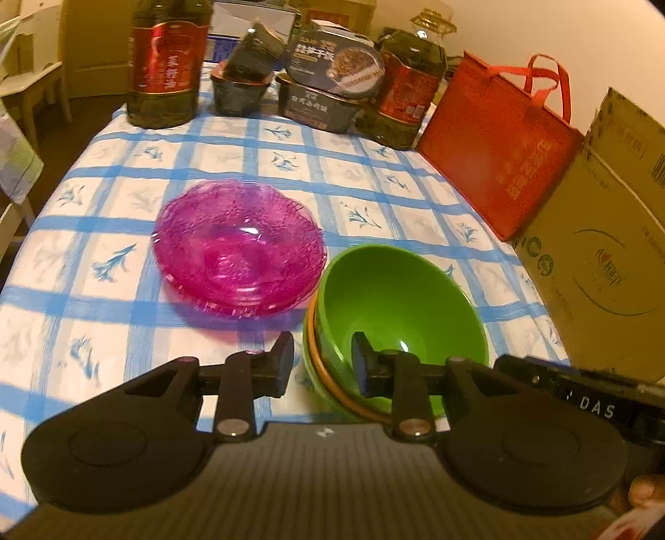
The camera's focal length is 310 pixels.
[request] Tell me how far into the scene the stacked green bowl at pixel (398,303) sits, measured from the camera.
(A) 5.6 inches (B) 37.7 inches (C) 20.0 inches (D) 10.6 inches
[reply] D
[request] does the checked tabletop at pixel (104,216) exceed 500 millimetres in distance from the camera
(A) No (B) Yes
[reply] A
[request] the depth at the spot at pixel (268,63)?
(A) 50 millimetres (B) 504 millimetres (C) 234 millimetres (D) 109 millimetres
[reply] B
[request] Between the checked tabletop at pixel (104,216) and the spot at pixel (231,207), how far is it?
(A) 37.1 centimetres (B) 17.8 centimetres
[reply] B
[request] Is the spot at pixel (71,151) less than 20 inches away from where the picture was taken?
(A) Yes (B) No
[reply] B
